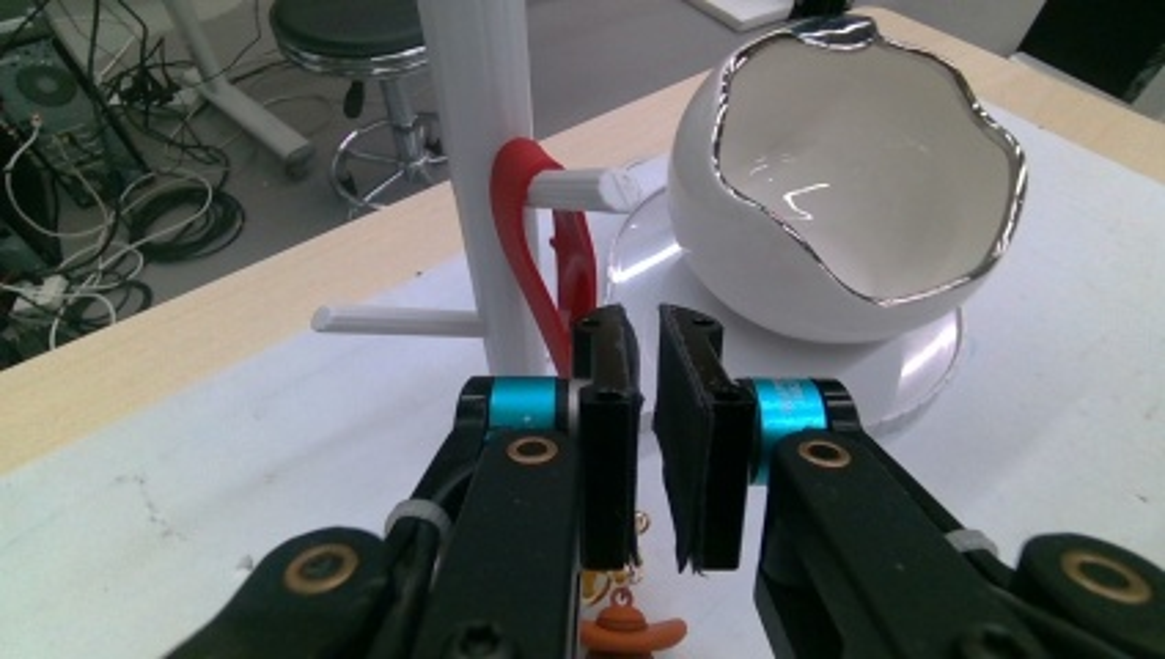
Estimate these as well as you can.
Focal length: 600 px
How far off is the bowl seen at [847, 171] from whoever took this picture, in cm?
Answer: approximately 27.5cm
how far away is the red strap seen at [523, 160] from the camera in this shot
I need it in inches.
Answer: approximately 4.8in
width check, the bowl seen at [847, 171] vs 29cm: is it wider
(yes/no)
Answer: no
